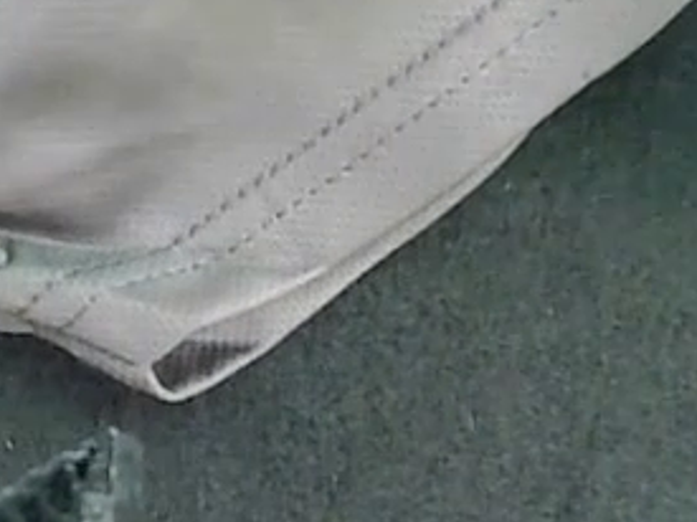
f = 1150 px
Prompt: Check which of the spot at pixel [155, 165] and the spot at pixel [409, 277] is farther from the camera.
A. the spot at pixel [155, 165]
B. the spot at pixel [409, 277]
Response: B

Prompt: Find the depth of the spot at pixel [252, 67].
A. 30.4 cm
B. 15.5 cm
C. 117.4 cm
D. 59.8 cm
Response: B

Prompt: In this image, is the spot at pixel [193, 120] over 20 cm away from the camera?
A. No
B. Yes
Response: A

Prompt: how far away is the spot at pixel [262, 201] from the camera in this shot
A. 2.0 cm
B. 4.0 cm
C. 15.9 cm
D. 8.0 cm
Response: C

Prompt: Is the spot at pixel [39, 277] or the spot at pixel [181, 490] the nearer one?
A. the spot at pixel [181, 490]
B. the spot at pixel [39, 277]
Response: B

